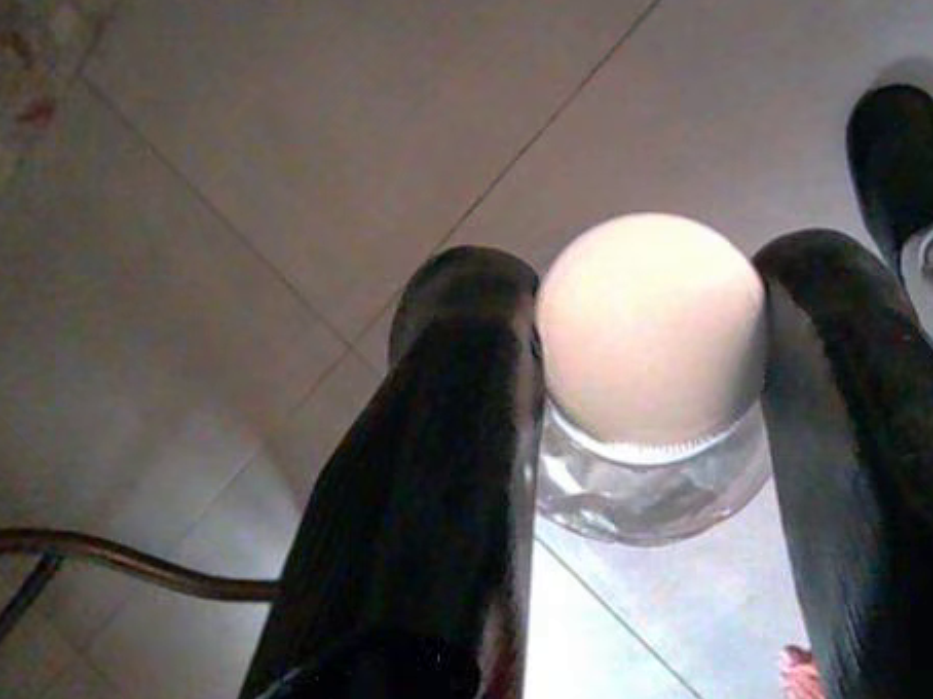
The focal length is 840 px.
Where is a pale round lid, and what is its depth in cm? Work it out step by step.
Position in the image: (652, 303)
Edge pixels: (651, 214), (651, 447)
Size in pixels = 447 - 214 = 233 px
True size ≈ 2.5 cm
Depth = focal length * true size / size in pixels = 840 * 2.5 / 233 = 9.0 cm
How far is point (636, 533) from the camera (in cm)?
10.6
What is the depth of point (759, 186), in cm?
62.7
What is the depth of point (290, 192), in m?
0.735
